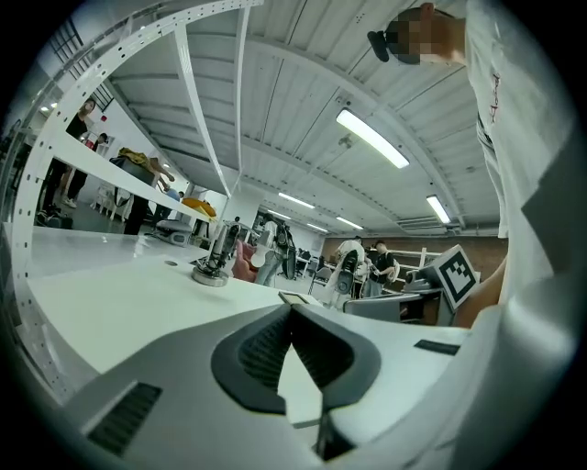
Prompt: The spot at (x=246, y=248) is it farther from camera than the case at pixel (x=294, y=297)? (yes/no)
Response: Yes

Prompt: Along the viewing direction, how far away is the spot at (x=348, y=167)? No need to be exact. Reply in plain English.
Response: The spot at (x=348, y=167) is at a depth of 259 cm.

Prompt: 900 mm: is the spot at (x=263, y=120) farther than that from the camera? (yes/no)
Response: Yes

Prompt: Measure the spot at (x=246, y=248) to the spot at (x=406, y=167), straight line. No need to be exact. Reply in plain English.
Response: The distance of the spot at (x=246, y=248) from the spot at (x=406, y=167) is about 325 cm.

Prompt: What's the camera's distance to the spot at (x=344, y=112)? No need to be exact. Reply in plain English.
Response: In camera coordinates, the spot at (x=344, y=112) has a depth of 117 cm.

